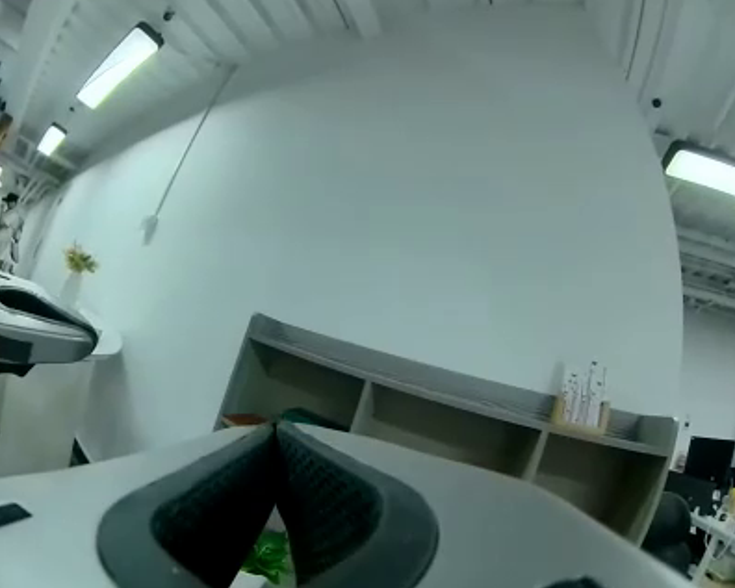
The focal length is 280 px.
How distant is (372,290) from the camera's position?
0.736 metres

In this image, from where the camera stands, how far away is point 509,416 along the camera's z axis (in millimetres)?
456

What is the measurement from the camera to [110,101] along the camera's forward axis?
1754 mm

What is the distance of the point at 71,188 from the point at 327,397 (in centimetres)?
484.8

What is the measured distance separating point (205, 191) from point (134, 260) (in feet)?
1.921

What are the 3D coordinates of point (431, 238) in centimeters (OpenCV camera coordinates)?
(16.6, -14.0, 73.3)

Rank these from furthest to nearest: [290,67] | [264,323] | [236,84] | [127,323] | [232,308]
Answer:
[236,84]
[290,67]
[127,323]
[232,308]
[264,323]

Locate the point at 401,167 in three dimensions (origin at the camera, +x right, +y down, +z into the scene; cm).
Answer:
(11.6, -37.5, 82.7)

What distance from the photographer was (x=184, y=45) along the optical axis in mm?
1327

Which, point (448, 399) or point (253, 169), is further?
point (253, 169)

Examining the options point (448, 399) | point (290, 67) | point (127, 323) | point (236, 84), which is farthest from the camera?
point (236, 84)

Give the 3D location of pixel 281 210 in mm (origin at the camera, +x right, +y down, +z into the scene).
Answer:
(-289, -295, 919)

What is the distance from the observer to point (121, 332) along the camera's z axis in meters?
1.005

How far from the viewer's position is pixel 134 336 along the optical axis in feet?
3.169

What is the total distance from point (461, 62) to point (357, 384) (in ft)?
3.819

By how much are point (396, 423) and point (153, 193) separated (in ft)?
5.809

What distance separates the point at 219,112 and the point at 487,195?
1564 mm

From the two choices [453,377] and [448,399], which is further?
[453,377]

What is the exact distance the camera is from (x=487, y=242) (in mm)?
691

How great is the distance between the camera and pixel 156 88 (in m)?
1.703

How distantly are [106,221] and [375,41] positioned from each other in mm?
2165

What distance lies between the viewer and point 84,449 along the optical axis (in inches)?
32.98

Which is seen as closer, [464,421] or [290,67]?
[464,421]
